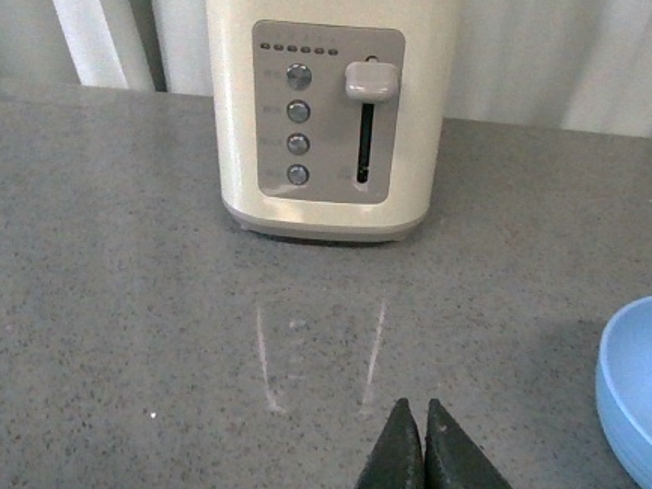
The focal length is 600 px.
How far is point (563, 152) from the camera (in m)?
0.630
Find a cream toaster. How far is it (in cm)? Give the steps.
Location: (332, 75)
Endpoints: (213, 83), (447, 83)
Apparent span = 447 - 213 = 234 px
Physical span: about 14.4 cm
Distance = focal length * physical span / apparent span = 600 * 14.4 / 234 = 36.9 cm
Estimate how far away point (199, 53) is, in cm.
60.2
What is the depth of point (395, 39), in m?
0.341
